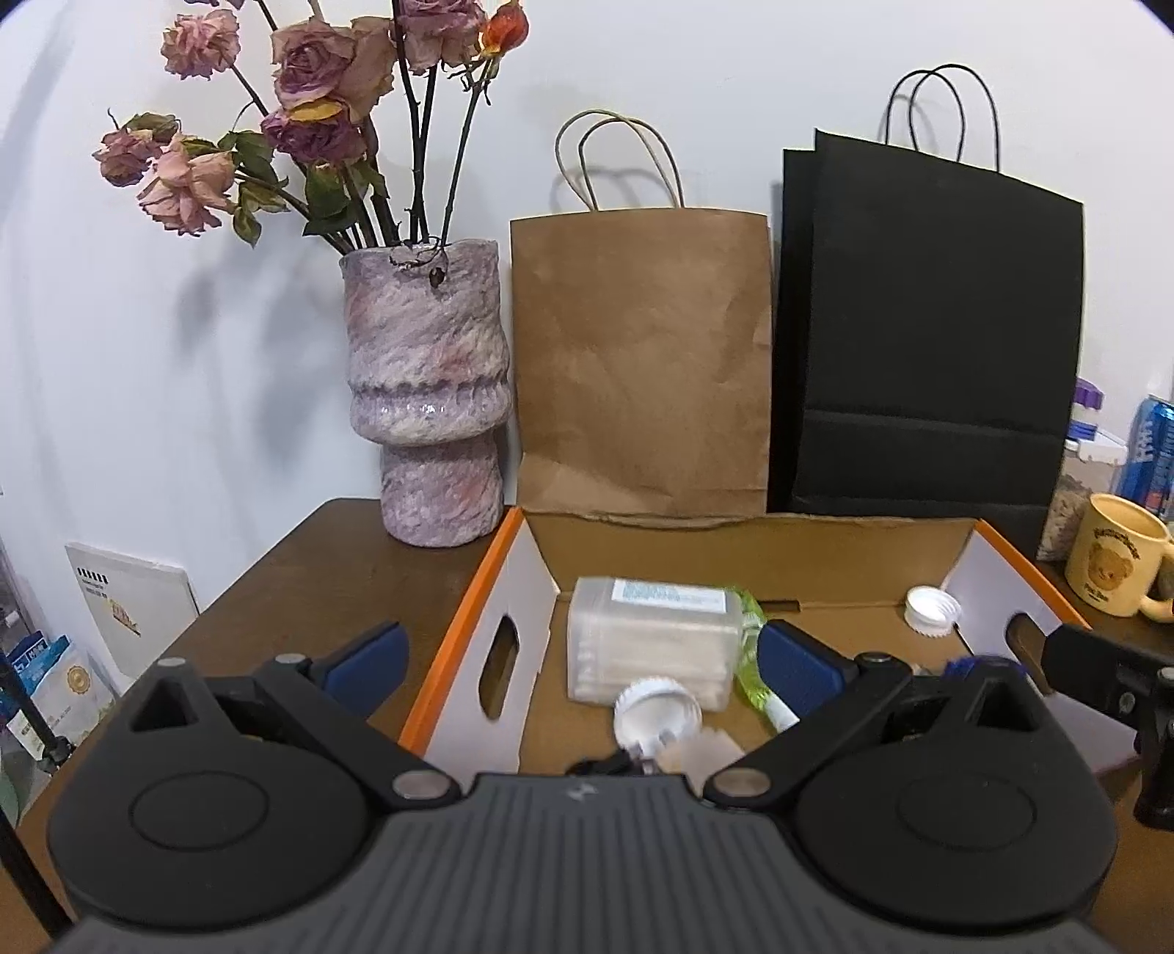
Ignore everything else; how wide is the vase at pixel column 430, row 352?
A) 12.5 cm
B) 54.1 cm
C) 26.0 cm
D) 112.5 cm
A)
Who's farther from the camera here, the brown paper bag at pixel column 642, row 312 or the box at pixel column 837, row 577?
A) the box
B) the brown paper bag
B)
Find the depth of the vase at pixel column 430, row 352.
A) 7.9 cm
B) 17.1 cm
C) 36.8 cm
C)
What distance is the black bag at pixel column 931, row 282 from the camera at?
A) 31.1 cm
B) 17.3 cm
A)
